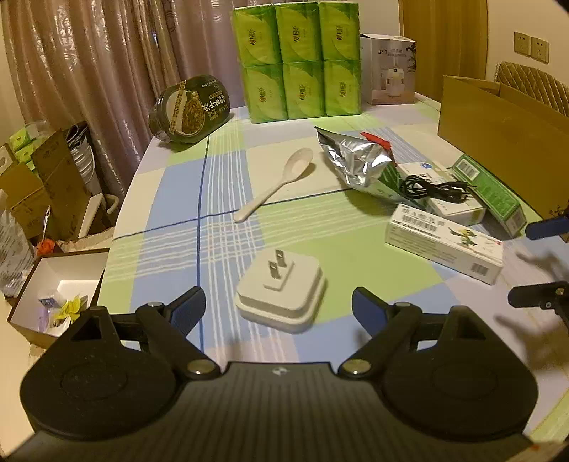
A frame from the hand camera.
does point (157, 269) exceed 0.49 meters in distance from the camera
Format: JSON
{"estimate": false}

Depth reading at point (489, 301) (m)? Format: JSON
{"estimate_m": 0.177}

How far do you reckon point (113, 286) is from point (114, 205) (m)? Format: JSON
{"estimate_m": 1.337}

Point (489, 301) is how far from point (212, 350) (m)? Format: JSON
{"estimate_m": 0.244}

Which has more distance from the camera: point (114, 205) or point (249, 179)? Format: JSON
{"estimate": "point (114, 205)"}

